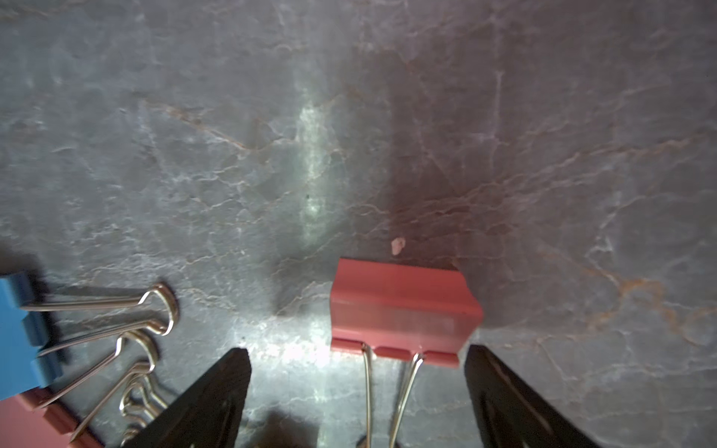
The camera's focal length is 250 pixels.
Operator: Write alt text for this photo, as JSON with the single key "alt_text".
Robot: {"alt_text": "Colourful binder clips with metal handles on a grey veined surface, seen from above a gripper"}
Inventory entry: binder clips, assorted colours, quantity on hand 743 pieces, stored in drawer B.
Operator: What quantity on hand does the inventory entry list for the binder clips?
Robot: The entry lists 743 pieces on hand.
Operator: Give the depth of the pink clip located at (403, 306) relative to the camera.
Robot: ~8.6 centimeters
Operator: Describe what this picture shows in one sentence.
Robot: A wrist or gripper camera looks down at a grey, marble-patterned surface, with a reddish-pink binder clip between two dark gripper fingers and more clips, including a blue one, at the lower left.
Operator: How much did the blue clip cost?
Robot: The photo doesn't show its price, so I can't tell.
